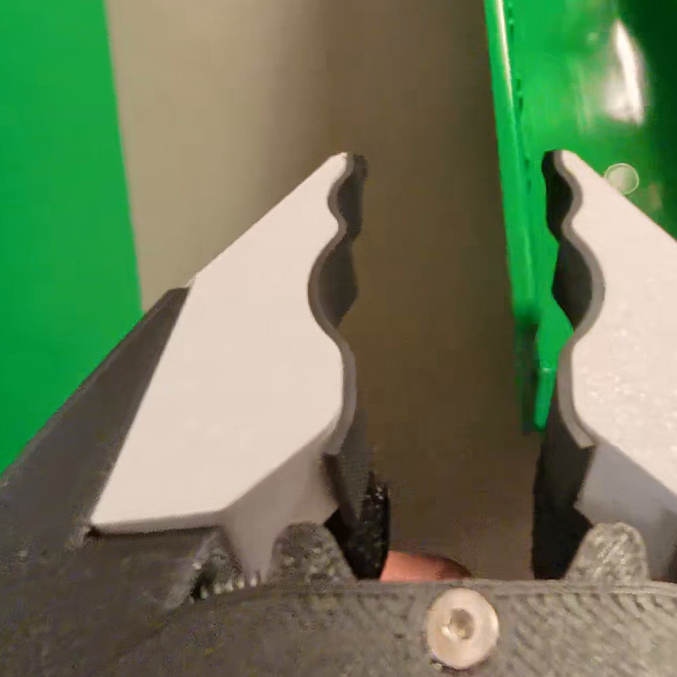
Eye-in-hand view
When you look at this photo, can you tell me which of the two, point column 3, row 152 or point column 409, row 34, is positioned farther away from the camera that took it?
point column 409, row 34

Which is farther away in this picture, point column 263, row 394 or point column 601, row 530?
point column 263, row 394

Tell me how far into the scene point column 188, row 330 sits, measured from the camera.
9.2 centimetres

